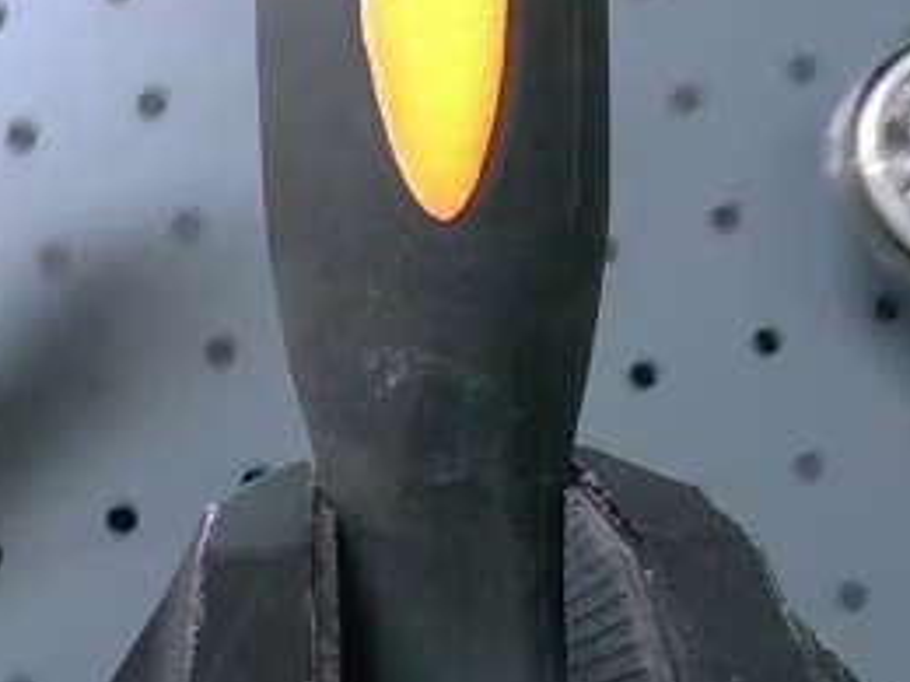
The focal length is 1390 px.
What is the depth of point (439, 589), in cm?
8.8
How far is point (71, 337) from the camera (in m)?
0.253
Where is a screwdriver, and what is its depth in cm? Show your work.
Location: (421, 166)
Endpoints: (295, 380), (586, 375)
Span in pixels = sqrt((586 - 295)**2 + (380 - 375)**2) = 291 px
Actual span ~ 1.9 cm
Distance from the camera = focal length * actual span / span in pixels = 1390 * 1.9 / 291 = 9.1 cm
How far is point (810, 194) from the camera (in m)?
0.265
